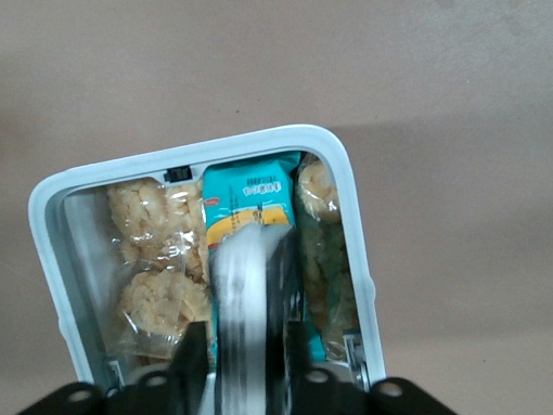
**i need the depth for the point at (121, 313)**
23.5 cm.

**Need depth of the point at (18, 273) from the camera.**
33.4 cm.

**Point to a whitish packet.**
(244, 288)

